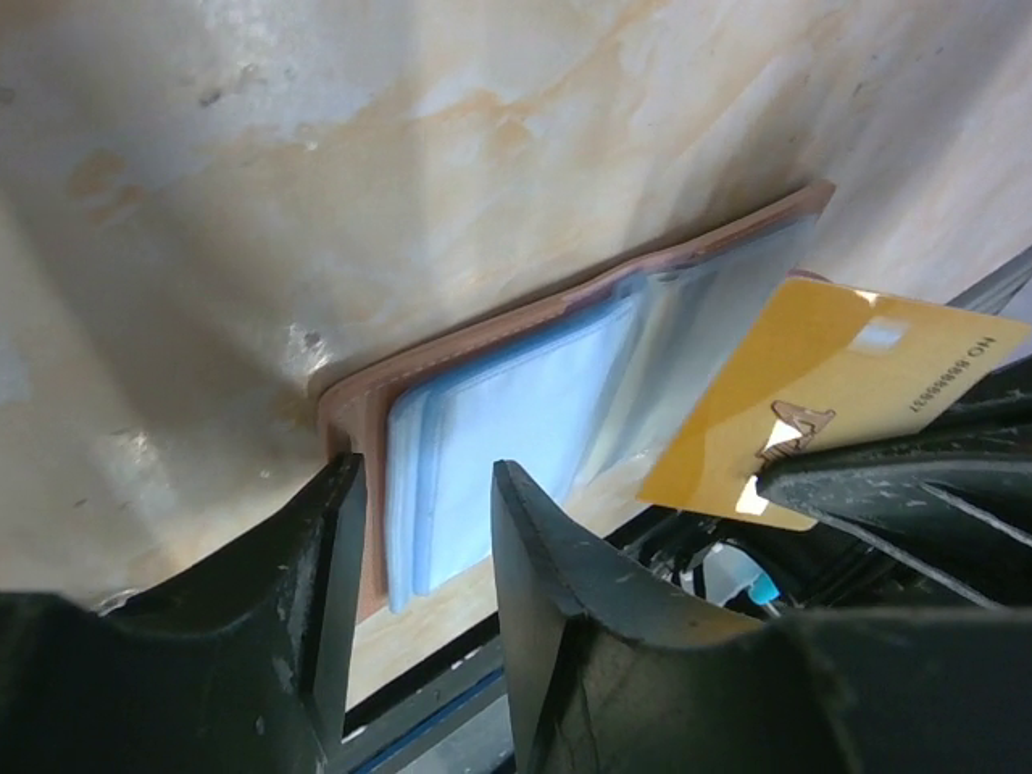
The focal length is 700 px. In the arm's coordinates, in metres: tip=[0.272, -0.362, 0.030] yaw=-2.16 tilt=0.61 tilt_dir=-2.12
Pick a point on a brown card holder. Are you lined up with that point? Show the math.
Brown card holder: at (357, 402)
Spot straight below the gripper: (404, 455)
Gap right in the picture ~ -0.008 m
Gap up in the picture ~ 0.019 m
Picture right, in the arm's axes = (cos(yaw), sin(yaw)) = (cos(-2.16), sin(-2.16)) = (-0.556, -0.831)
Picture up, in the arm's axes = (-sin(yaw), cos(yaw)) = (0.831, -0.556)
Move = gap right * picture right + gap up * picture up = -0.008 * (-0.556, -0.831) + 0.019 * (0.831, -0.556) = (0.020, -0.004) m
New position = tip + move = (0.272, -0.362) + (0.020, -0.004) = (0.292, -0.366) m
Distance to move = sqrt(0.020**2 + (-0.004)**2) = 0.02040 m
Lined up (within 0.02 m)? 0.02040 >= 0.02, so no
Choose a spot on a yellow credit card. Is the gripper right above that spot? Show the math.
Yellow credit card: at (855, 362)
Spot straight below the gripper: (404, 455)
Gap right in the picture ~ 0.091 m
Gap up in the picture ~ 0.014 m
Picture right, in the arm's axes = (cos(yaw), sin(yaw)) = (cos(-2.16), sin(-2.16)) = (-0.556, -0.831)
Picture up, in the arm's axes = (-sin(yaw), cos(yaw)) = (0.831, -0.556)
Move = gap right * picture right + gap up * picture up = 0.091 * (-0.556, -0.831) + 0.014 * (0.831, -0.556) = (-0.039, -0.083) m
New position = tip + move = (0.272, -0.362) + (-0.039, -0.083) = (0.233, -0.445) m
Distance to move = sqrt((-0.039)**2 + (-0.083)**2) = 0.092 m
Lined up (within 0.02 m)? 0.092 >= 0.02, so no
